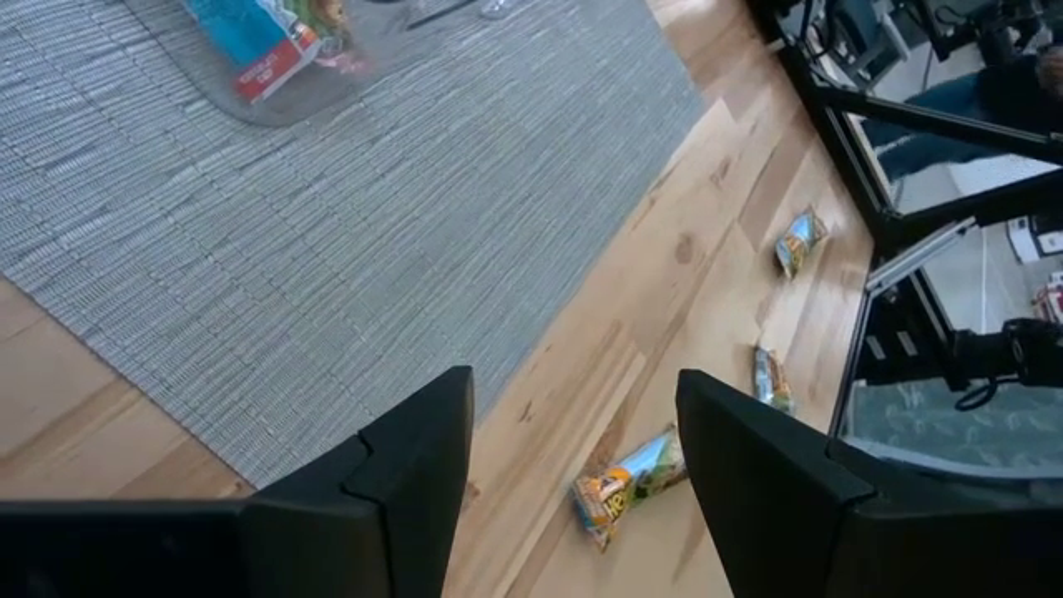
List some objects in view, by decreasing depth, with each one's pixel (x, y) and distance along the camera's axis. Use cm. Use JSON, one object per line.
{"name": "small snack packet", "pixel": [793, 248], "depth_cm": 53.9}
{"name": "small snack packet", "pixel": [771, 387], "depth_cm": 44.5}
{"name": "small snack packet", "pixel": [600, 499], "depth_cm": 29.9}
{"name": "clear plastic container", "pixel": [263, 62], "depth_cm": 23.3}
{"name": "gray woven placemat", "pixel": [276, 291], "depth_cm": 22.8}
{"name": "blue snack package", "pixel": [266, 42], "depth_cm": 22.8}

